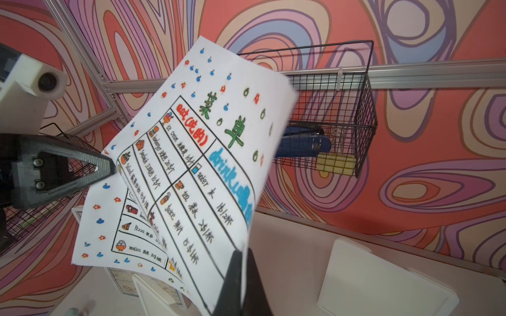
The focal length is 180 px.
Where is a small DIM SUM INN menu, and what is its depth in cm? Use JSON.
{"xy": [166, 225], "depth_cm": 13.9}
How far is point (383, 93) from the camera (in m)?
0.35
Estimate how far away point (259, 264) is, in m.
0.54
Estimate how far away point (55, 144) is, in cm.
18.4
